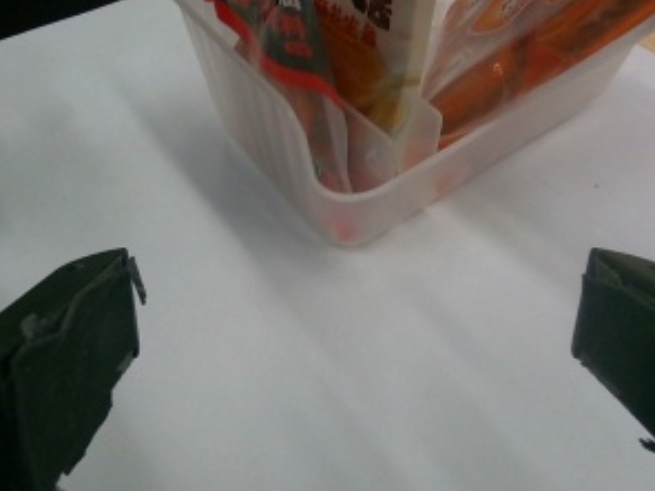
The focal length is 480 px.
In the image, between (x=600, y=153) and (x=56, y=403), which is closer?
(x=56, y=403)

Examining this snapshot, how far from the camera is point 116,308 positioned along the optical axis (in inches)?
3.21

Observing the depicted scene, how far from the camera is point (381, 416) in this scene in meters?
0.199

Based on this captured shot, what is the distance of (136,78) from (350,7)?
0.197 m

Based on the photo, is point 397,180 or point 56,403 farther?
point 397,180

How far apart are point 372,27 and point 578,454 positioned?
0.186 metres

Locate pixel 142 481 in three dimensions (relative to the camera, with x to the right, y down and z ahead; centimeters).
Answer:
(-7.3, 9.3, 18.7)

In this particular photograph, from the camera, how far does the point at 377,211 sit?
0.219 metres

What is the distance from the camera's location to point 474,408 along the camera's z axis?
20.0cm

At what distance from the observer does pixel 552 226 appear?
25.1cm

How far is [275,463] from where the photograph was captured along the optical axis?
19.0 centimetres

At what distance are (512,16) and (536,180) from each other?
3.41 inches

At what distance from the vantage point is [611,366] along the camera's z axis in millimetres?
83

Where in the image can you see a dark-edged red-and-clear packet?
[282, 43]

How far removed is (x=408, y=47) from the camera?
0.182 meters

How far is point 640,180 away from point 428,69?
0.134m

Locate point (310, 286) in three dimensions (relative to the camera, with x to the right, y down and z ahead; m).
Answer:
(-0.008, 0.020, 0.234)
